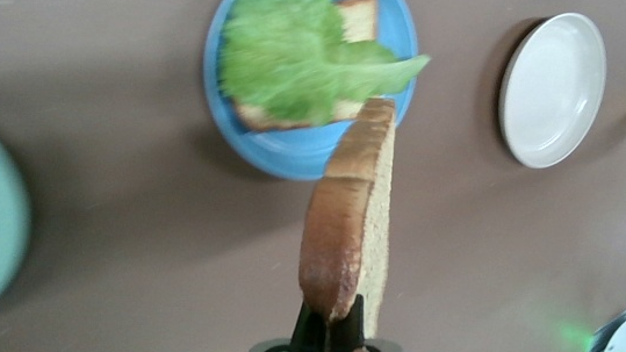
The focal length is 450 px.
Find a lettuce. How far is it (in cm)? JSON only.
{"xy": [288, 63], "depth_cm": 36.8}
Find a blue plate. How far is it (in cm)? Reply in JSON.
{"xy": [290, 153], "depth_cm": 41.4}
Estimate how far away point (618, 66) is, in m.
0.69
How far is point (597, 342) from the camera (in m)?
0.92
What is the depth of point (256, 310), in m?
0.45
